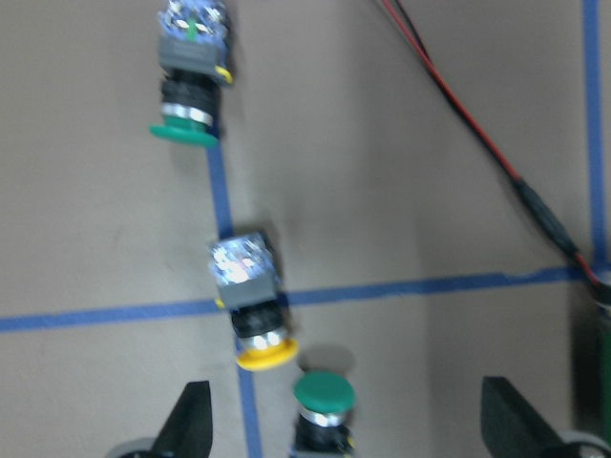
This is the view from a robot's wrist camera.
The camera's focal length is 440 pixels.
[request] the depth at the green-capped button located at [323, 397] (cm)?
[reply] 26.5
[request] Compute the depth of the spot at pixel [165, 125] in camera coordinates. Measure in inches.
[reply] 9.7
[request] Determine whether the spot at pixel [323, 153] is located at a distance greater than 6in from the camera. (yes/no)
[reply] Yes
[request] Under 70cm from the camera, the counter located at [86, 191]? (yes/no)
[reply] Yes
